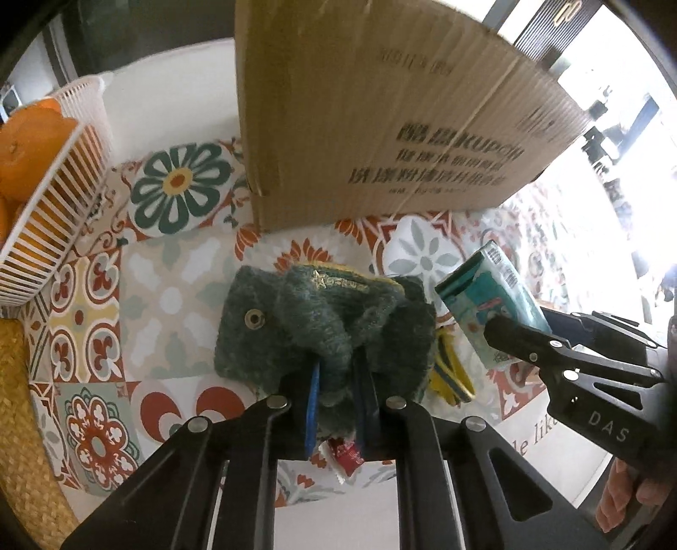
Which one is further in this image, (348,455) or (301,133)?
(348,455)

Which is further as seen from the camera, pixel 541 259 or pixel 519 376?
pixel 541 259

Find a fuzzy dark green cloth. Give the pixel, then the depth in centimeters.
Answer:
(321, 313), 11.0 centimeters

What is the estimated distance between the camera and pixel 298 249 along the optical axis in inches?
6.90

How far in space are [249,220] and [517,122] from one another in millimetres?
185

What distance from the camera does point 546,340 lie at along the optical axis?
0.311ft

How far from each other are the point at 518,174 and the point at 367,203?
0.427 feet

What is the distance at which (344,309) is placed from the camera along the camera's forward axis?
0.418 feet

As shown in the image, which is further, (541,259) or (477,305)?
(541,259)

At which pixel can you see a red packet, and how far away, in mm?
(345,457), 128 mm

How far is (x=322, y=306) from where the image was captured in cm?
11.3

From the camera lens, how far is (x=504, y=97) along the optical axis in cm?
7.8

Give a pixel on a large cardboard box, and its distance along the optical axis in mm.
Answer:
[381,106], 84 mm

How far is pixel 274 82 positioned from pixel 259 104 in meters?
0.011

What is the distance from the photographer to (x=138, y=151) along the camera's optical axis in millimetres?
169

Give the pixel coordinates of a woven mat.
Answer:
(25,423)

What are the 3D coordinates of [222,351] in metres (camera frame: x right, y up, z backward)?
(-0.059, -0.033, -0.124)

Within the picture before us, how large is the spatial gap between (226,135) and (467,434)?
26.1cm

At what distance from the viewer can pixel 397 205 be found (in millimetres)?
178

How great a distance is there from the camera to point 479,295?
134 millimetres

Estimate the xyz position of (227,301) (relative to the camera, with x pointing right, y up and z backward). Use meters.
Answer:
(-0.056, -0.007, -0.128)
